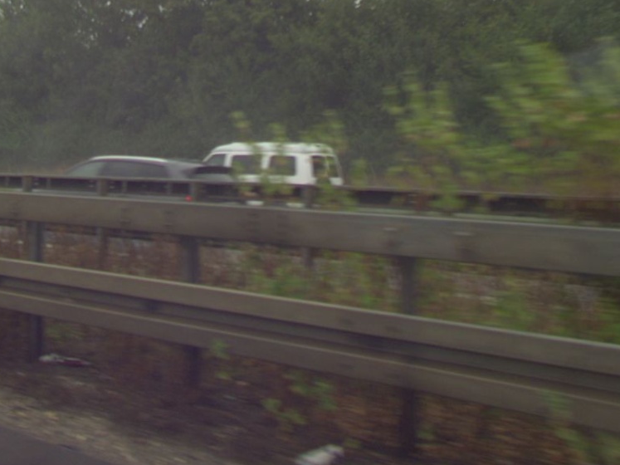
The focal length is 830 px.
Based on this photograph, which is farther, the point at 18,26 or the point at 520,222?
the point at 18,26

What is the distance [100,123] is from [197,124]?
769 cm

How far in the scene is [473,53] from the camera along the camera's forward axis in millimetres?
29932

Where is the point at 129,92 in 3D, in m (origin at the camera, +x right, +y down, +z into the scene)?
(-8.24, -6.23, 37.37)

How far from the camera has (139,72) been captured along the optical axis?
37.3 metres

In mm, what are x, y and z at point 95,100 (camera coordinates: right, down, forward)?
(-10810, -6455, 40930)

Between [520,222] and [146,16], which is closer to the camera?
[520,222]

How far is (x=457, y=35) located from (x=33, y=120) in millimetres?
21689

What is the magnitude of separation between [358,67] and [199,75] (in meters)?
7.61

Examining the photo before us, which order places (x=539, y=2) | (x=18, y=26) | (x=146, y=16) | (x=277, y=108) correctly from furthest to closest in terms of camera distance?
(x=18, y=26), (x=146, y=16), (x=277, y=108), (x=539, y=2)

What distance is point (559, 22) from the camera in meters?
27.6

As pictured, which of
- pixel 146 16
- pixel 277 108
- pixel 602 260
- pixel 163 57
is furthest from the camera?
pixel 146 16

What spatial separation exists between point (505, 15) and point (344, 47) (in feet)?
20.1

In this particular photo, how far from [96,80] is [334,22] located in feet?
49.2

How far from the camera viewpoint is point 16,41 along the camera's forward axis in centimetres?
4286

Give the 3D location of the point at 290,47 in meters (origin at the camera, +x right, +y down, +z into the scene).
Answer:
(-0.76, -7.27, 33.55)

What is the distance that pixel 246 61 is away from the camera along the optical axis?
3432cm

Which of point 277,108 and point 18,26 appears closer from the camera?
point 277,108

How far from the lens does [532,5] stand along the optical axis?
101 ft

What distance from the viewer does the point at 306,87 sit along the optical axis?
3399 centimetres

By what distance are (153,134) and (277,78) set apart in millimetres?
6308

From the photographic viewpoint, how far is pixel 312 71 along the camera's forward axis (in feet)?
105

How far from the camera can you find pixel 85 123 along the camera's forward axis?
40522 millimetres
